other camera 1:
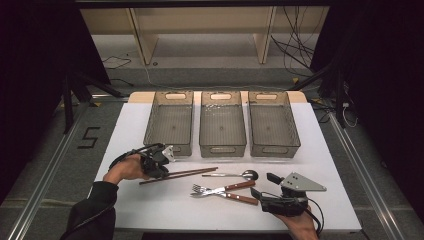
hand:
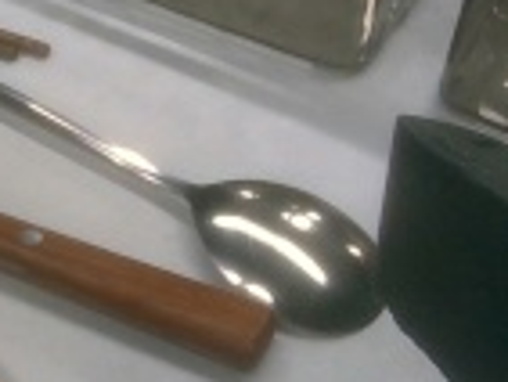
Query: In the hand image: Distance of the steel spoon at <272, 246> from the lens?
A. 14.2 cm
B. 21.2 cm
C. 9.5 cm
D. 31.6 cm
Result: B. 21.2 cm
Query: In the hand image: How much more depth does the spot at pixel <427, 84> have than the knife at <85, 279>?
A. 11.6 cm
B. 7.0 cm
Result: B. 7.0 cm
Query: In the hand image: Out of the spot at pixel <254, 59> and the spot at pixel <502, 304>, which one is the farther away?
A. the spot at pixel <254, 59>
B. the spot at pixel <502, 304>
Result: A. the spot at pixel <254, 59>
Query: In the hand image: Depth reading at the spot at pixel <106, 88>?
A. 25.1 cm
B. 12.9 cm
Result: A. 25.1 cm
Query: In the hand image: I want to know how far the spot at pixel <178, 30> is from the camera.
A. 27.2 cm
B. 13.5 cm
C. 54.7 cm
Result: A. 27.2 cm
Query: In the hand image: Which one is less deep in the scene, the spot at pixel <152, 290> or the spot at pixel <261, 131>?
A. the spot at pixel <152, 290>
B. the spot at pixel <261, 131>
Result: A. the spot at pixel <152, 290>
